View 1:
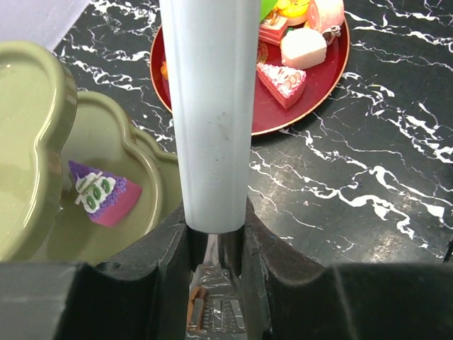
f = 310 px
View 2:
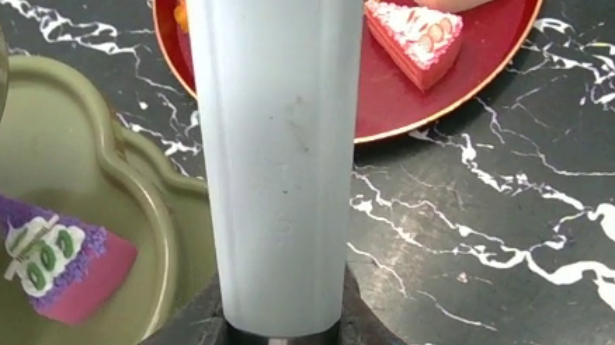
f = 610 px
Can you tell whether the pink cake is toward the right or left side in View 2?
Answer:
Left.
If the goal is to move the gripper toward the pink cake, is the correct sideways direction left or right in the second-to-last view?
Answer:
Left.
